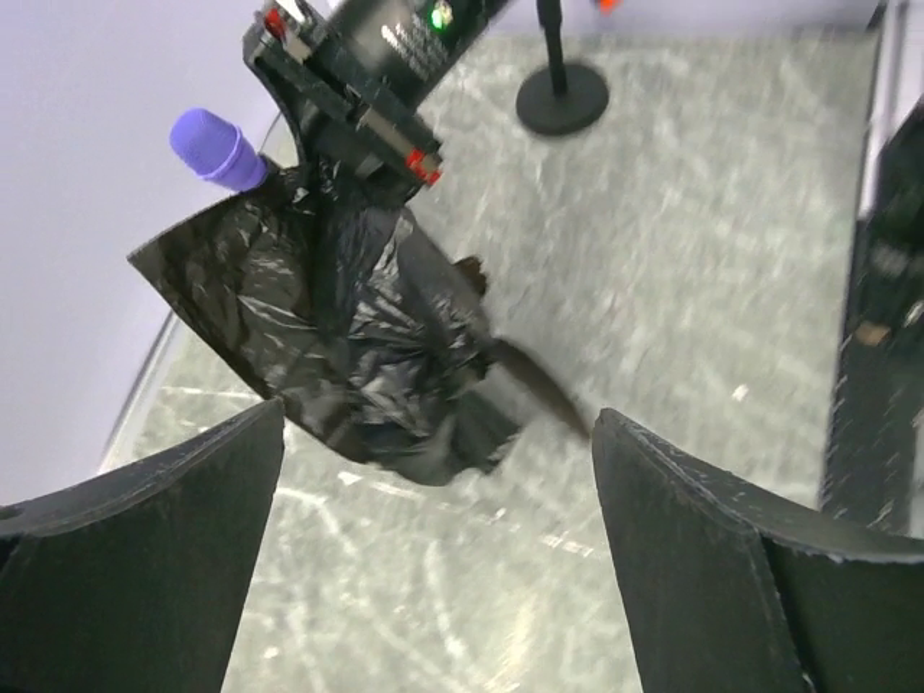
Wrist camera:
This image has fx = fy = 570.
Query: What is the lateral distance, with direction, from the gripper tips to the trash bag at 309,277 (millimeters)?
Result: left 66
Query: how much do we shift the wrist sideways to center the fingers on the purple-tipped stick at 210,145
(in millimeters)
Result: left 185
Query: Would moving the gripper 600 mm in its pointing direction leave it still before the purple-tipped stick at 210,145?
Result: no
